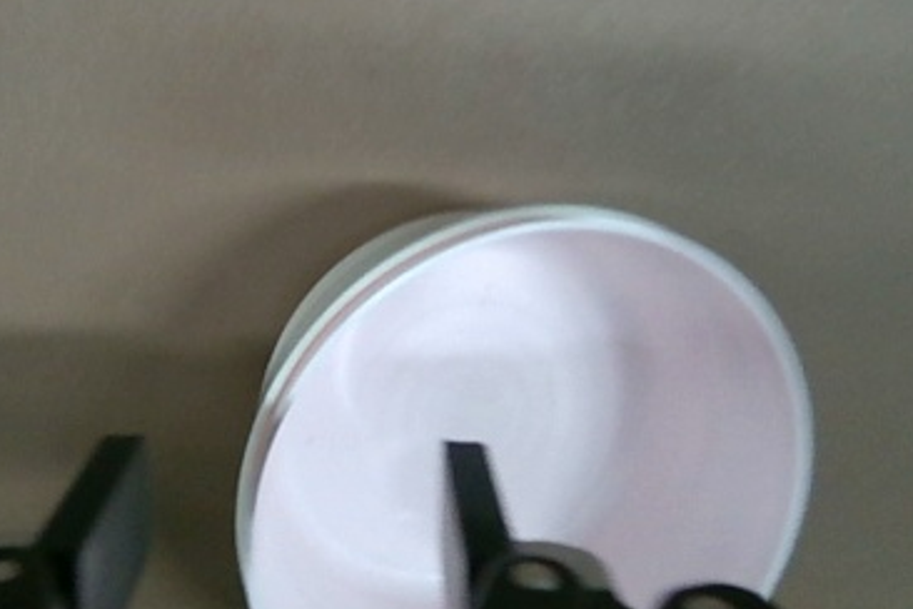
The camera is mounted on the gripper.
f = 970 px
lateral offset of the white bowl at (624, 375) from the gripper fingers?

Right 74 mm

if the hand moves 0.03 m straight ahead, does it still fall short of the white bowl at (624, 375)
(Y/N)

Y

